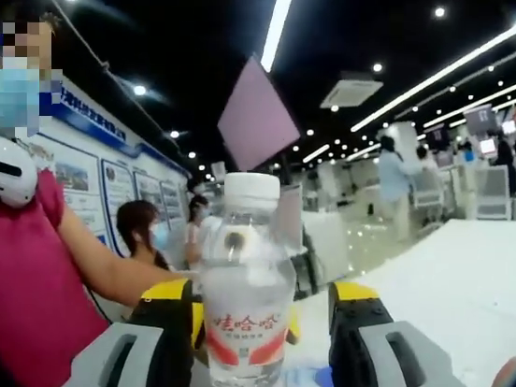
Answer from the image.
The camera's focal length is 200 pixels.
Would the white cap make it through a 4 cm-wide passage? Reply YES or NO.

YES.

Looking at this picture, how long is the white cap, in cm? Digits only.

3.5

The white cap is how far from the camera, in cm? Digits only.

12.0

